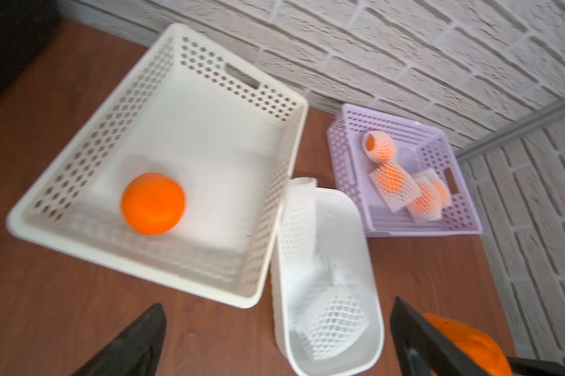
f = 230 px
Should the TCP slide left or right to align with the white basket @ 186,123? left
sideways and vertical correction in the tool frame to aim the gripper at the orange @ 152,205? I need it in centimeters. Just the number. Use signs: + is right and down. -16.0, 7.0
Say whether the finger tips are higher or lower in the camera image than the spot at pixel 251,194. Lower.
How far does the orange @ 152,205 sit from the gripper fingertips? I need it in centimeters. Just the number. 25.1
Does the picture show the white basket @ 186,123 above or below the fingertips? Above.
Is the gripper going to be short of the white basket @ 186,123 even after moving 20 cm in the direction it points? Yes.
